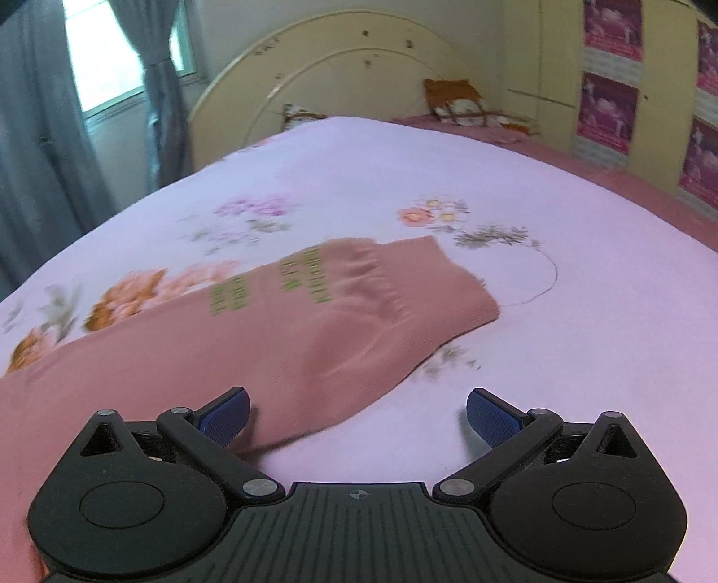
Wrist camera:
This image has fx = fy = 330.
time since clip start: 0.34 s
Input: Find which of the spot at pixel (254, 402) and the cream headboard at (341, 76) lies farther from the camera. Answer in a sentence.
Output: Of the spot at pixel (254, 402) and the cream headboard at (341, 76), the more distant from the viewpoint is the cream headboard at (341, 76).
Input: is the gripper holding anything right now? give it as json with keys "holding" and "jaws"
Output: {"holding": null, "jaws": "open"}
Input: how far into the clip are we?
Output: 0.34 s
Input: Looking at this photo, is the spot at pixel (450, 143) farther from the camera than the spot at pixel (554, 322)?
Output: yes
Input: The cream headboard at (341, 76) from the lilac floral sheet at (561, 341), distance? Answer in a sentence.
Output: The real-world distance between the cream headboard at (341, 76) and the lilac floral sheet at (561, 341) is approximately 1470 millimetres.
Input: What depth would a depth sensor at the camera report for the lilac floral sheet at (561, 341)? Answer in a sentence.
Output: Along the camera's viewing axis, the lilac floral sheet at (561, 341) is 189 millimetres out.
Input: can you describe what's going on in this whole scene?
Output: it's a bedroom seen from just behind a dark two-fingered gripper, with a bed covered in a pale floral sheet and a pink garment with green marks laid out on it. a curved cream headboard is at the back, with a window and grey-blue curtains to the left. on the right there are pale yellow panels with purple-pink pictures on them.
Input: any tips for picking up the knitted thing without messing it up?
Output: pinch a fold gently, don't yank
